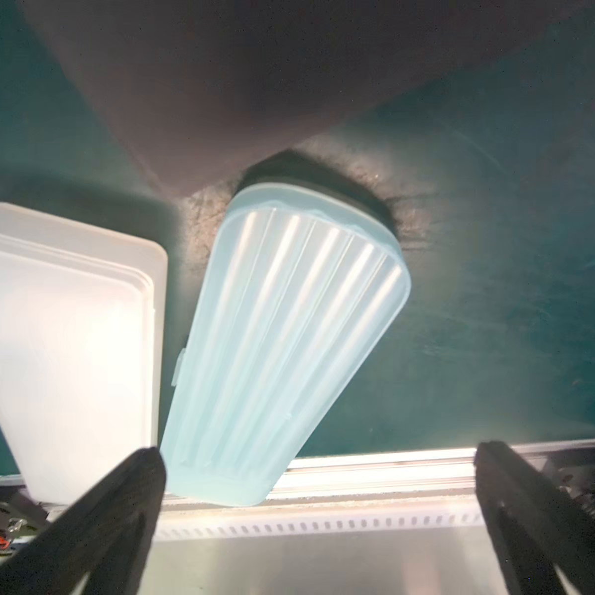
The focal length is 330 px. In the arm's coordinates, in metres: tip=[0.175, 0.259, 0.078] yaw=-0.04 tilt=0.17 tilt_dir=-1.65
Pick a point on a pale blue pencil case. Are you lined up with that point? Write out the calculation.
Pale blue pencil case: pixel (285, 335)
Where the gripper would land: (315, 334)
Gap right in the picture ≈ -0.012 m
Gap up in the picture ≈ 0.000 m
Picture right, in the arm's axes = (cos(yaw), sin(yaw)) = (cos(-0.04), sin(-0.04)) = (0.999, -0.040)
Picture up, in the arm's axes = (-sin(yaw), cos(yaw)) = (0.040, 0.999)
Move = gap right * picture right + gap up * picture up = -0.012 * (0.999, -0.040) + 0.000 * (0.040, 0.999) = (-0.012, 0.000) m
New position = tip + move = (0.175, 0.259) + (-0.012, 0.000) = (0.163, 0.259) m
Distance to move = sqrt((-0.012)^2 + 0.000^2) = 0.012 m
Lined up (within 0.02 m)? 0.012 < 0.02, so yes
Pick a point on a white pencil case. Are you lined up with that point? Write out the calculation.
White pencil case: pixel (54, 330)
Where the gripper would land: (315, 334)
Gap right in the picture ≈ -0.103 m
Gap up in the picture ≈ 0.006 m
Picture right, in the arm's axes = (cos(yaw), sin(yaw)) = (cos(-0.04), sin(-0.04)) = (0.999, -0.040)
Picture up, in the arm's axes = (-sin(yaw), cos(yaw)) = (0.040, 0.999)
Move = gap right * picture right + gap up * picture up = -0.103 * (0.999, -0.040) + 0.006 * (0.040, 0.999) = (-0.103, 0.010) m
New position = tip + move = (0.175, 0.259) + (-0.103, 0.010) = (0.072, 0.269) m
Distance to move = sqrt((-0.103)^2 + 0.010^2) = 0.103 m
Lined up (within 0.02 m)? 0.103 >= 0.02, so no
